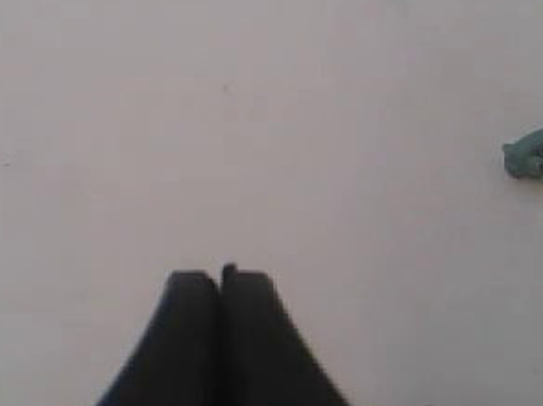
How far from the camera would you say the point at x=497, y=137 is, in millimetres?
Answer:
326 mm.
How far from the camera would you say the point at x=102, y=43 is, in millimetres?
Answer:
371 mm.
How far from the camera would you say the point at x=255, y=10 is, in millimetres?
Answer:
381 mm.
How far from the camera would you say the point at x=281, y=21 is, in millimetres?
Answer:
376 mm.
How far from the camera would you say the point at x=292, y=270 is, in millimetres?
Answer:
290 mm.
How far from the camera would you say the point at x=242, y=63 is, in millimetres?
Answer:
359 mm.
